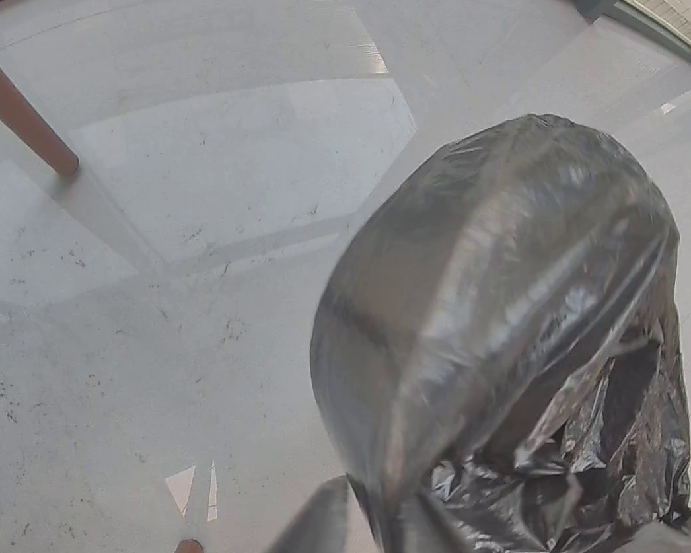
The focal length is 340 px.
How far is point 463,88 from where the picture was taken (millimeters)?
477
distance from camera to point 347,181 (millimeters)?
389
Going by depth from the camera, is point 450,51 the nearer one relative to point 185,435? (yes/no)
No
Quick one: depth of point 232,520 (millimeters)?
283
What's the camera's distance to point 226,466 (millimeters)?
295
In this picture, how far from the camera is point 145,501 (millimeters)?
265
